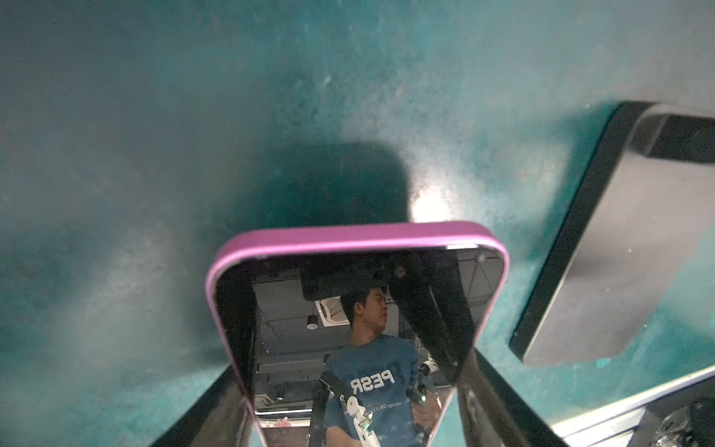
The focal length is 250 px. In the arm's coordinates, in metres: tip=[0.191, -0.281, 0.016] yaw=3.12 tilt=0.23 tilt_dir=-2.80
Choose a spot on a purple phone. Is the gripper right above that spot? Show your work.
Purple phone: at (351, 312)
Spot straight below the gripper: (354, 357)
Gap right in the image ≈ -0.004 m
Gap up in the image ≈ 0.035 m
Image right, in the arm's axes = (cos(yaw), sin(yaw)) = (cos(3.12), sin(3.12)) = (-1.000, 0.022)
Image up, in the arm's axes = (-sin(yaw), cos(yaw)) = (-0.022, -1.000)
Move = gap right × image right + gap up × image up = -0.004 × (-1.000, 0.022) + 0.035 × (-0.022, -1.000) = (0.003, -0.035) m
Target = tip + move = (0.191, -0.281) + (0.003, -0.035) = (0.194, -0.316) m
Distance to move = √(0.003² + (-0.035)²) = 0.035 m
Lined up (within 0.02 m)? 0.035 ≥ 0.02, so no
